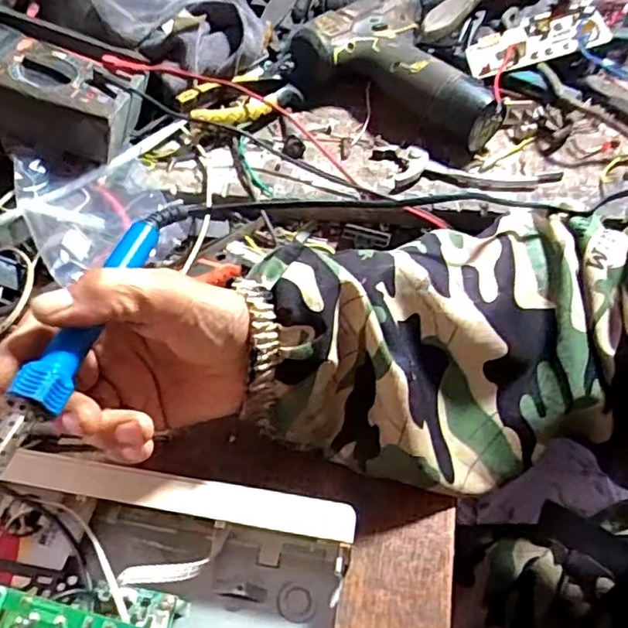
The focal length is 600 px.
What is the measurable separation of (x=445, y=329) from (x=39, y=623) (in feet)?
0.809

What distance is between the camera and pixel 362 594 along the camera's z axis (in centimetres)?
32.6

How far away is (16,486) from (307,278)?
0.194 metres

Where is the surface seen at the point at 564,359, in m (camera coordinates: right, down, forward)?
(0.143, 0.026, 0.345)

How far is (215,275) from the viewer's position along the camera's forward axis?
44.3 cm

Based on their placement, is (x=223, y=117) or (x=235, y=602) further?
(x=223, y=117)

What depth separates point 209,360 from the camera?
0.307m

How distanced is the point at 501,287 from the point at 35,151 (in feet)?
1.318

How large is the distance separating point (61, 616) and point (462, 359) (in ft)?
0.792

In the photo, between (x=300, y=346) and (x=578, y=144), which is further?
(x=578, y=144)

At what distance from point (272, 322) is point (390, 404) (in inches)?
3.06

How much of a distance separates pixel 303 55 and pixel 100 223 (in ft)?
0.785

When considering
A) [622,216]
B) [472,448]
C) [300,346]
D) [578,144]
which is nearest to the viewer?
[300,346]

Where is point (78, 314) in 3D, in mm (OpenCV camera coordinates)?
(-102, 0, 262)

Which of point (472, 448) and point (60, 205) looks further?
point (60, 205)

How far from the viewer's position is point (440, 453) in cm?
34.8

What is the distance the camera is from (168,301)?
0.916ft

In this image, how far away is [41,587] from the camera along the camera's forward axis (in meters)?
0.318

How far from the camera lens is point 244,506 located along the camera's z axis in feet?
1.043

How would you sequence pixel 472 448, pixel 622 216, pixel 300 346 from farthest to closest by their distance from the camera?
1. pixel 622 216
2. pixel 472 448
3. pixel 300 346

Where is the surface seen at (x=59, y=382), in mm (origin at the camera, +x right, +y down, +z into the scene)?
(-109, 29, 258)

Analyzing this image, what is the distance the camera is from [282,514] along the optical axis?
1.037 feet

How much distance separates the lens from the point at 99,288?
0.863ft
